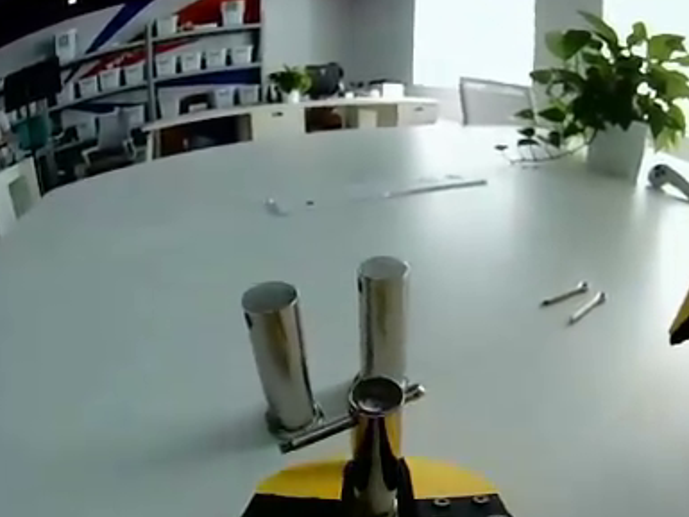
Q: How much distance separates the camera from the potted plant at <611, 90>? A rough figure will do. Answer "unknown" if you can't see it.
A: Approx. 554 mm.
